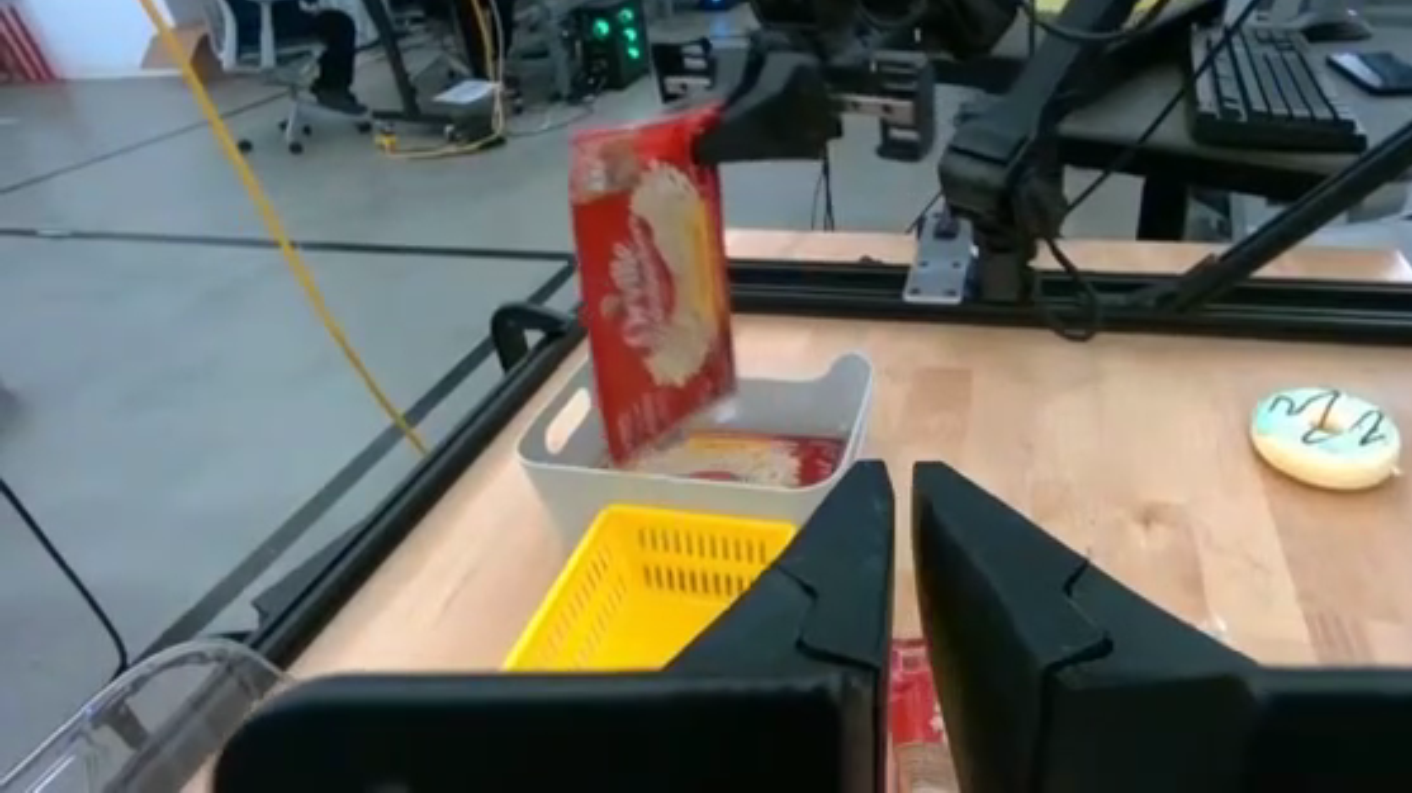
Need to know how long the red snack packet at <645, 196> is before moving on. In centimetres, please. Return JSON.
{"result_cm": 16}
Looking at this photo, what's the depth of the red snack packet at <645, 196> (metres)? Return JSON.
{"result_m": 0.39}
